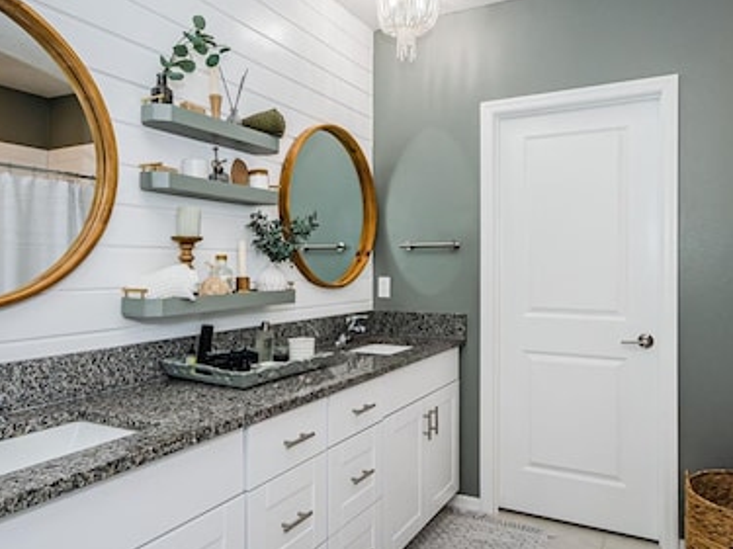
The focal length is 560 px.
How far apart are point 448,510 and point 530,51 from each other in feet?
7.97

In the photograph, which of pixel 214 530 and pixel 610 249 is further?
pixel 610 249

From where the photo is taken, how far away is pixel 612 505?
2732mm

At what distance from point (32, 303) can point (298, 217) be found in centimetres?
129

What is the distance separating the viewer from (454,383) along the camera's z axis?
2968mm

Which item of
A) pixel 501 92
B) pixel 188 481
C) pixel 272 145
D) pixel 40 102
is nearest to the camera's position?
pixel 188 481

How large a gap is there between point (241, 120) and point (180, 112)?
1.51 ft

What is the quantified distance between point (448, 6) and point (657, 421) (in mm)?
2332

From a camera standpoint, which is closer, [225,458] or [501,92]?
[225,458]

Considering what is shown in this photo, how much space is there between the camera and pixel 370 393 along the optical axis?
7.10 feet

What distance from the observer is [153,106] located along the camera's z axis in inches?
73.6

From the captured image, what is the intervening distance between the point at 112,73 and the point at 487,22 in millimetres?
1967

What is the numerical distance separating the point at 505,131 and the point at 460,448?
1.71 m

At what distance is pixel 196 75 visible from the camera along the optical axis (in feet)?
6.99

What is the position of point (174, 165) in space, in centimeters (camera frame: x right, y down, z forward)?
(-69, -40, 205)

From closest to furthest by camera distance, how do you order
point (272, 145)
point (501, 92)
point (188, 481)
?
point (188, 481), point (272, 145), point (501, 92)

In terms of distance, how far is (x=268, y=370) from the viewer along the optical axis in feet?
6.29

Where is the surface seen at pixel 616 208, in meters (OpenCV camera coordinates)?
(1.22, -0.33, 2.69)

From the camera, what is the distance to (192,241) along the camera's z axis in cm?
201

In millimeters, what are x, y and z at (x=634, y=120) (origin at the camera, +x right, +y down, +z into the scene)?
(1296, -748, 2642)

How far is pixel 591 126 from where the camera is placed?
2.74 m

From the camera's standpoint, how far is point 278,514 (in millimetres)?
1689

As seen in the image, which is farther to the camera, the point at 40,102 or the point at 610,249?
the point at 610,249
